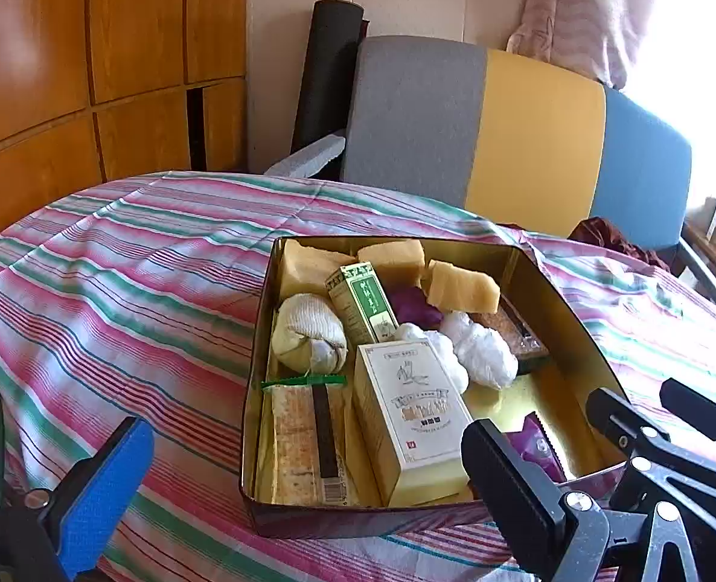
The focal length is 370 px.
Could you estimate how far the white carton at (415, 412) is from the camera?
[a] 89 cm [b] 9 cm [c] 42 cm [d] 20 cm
[d]
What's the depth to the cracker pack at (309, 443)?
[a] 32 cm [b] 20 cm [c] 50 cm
[b]
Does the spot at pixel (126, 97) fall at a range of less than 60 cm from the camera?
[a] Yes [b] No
[b]
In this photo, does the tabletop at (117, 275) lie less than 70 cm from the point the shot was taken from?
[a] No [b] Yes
[b]
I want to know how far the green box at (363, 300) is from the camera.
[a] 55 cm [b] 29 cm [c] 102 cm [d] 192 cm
[b]
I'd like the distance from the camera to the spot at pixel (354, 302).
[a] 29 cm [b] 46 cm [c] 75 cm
[a]
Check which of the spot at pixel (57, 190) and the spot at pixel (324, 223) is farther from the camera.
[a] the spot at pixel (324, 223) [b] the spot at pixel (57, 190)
[b]
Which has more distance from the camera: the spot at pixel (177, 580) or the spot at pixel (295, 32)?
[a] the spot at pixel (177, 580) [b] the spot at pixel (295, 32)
[b]
